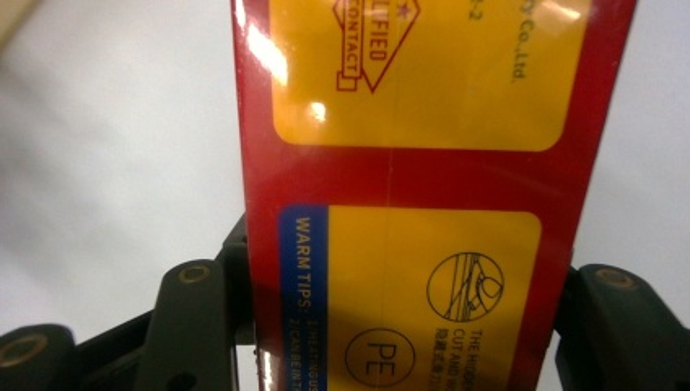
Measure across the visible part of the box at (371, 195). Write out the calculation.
Actual size ≈ 6.1 cm
Opposite edges: (244, 195), (585, 195)
Size in the image = 585 − 244 = 341 px
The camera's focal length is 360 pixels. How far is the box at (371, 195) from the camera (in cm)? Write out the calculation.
Depth = focal length × actual size ÷ size in the image = 360 × 6.1 ÷ 341 = 6.4 cm
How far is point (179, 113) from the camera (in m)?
0.244
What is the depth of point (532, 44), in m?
0.054
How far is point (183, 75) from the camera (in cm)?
24.6
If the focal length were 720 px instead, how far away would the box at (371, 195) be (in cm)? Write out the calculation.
Depth = focal length × actual size ÷ size in the image = 720 × 6.1 ÷ 341 = 12.9 cm
